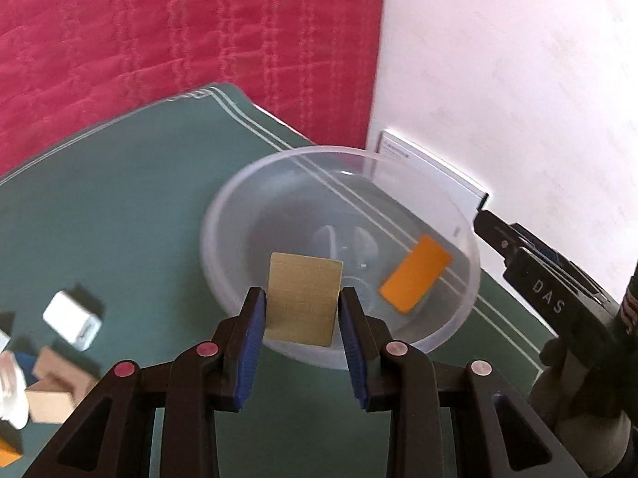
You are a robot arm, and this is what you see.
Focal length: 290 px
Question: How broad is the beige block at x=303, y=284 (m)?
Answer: 0.03

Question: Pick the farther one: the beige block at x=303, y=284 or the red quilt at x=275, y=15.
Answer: red quilt

